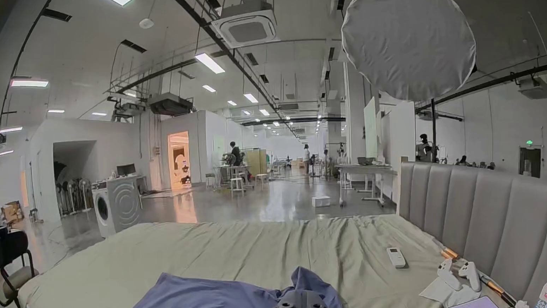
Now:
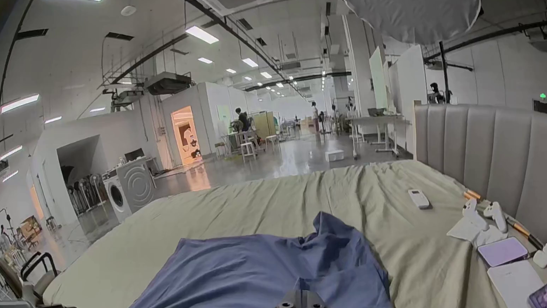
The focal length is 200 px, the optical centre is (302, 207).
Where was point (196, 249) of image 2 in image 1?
[176, 287]
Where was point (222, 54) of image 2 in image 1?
[226, 85]
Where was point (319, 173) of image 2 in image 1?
[303, 223]
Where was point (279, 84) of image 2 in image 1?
[275, 122]
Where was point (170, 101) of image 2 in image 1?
[169, 123]
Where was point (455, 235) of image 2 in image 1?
[427, 296]
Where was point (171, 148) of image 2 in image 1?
[162, 170]
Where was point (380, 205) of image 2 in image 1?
[357, 262]
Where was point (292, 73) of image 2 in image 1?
[289, 113]
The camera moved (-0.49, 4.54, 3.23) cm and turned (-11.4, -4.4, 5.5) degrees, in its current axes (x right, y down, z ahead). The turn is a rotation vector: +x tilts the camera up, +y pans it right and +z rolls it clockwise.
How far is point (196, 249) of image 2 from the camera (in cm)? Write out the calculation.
In image 1: (176, 287)
Lens distortion: too large to triangulate
Depth: about 57.1 cm
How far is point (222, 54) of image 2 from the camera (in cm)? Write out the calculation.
In image 1: (226, 85)
Lens distortion: too large to triangulate
Depth: about 583.5 cm
